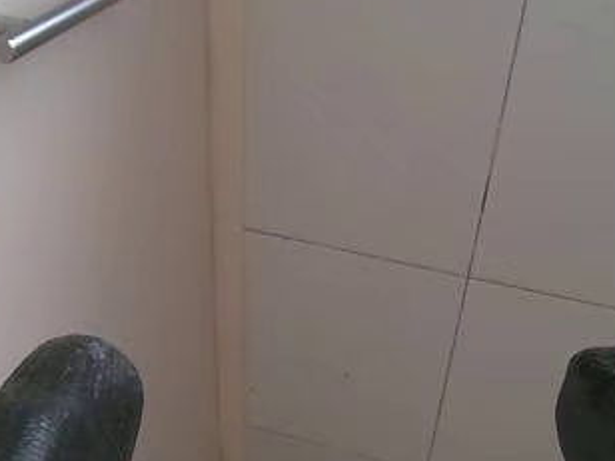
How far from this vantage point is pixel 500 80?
56.9 centimetres

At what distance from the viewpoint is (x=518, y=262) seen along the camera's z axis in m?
0.65

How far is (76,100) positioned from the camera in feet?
1.43

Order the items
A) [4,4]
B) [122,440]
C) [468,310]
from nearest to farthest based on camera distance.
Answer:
[122,440]
[4,4]
[468,310]

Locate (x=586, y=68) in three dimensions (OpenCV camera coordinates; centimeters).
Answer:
(18.4, -10.7, 54.6)

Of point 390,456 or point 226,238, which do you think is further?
point 390,456

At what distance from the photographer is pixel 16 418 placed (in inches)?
2.89

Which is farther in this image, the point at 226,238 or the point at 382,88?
the point at 226,238

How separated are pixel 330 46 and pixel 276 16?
0.144 feet

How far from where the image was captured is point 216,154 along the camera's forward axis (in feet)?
2.19

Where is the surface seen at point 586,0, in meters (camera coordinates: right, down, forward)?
(0.176, -0.145, 0.524)

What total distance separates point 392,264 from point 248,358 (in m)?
0.20

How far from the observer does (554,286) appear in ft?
2.12

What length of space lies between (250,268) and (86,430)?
66.4cm

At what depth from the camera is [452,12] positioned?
0.55 meters

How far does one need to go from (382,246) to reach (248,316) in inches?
6.56

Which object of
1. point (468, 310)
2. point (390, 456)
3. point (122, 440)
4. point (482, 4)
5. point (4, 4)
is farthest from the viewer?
point (390, 456)

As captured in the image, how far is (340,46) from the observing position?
59.0cm

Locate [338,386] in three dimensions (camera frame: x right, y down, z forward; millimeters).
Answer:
(30, 154, 794)

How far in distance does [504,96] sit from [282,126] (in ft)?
0.57

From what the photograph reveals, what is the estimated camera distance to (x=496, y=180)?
2.007ft

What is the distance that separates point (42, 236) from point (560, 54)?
35.0 cm
